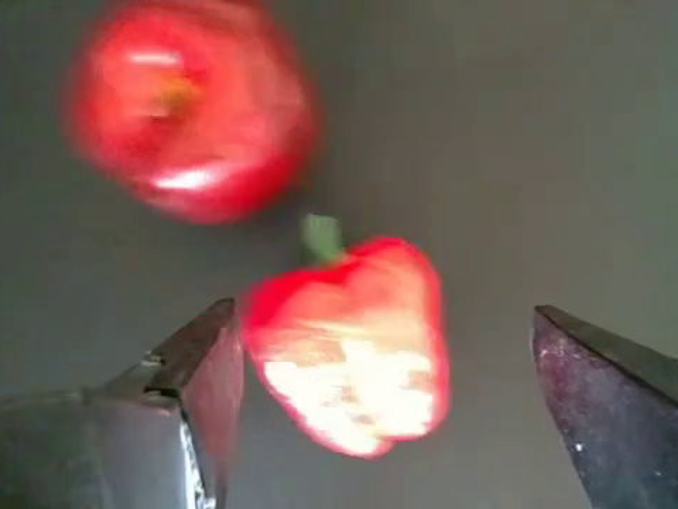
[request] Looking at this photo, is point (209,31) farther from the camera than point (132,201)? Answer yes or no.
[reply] no
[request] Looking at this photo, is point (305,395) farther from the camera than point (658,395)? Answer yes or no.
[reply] yes
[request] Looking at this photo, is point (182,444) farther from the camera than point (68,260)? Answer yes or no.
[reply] no
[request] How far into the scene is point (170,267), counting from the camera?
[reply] That's 8.3 inches.
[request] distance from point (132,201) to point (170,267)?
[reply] Best guess: 1.4 inches.
